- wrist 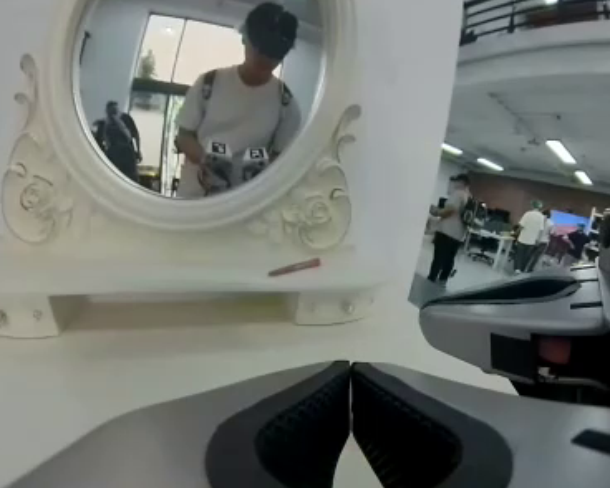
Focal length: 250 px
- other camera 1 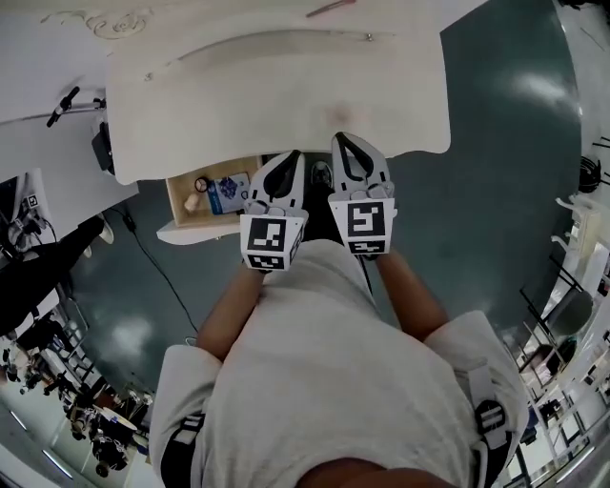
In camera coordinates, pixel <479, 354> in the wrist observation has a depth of 10 cm.
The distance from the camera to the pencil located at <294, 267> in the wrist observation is 44 cm.
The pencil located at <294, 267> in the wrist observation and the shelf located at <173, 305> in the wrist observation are 23 cm apart.
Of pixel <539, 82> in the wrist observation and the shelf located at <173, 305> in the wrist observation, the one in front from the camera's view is the shelf located at <173, 305> in the wrist observation.
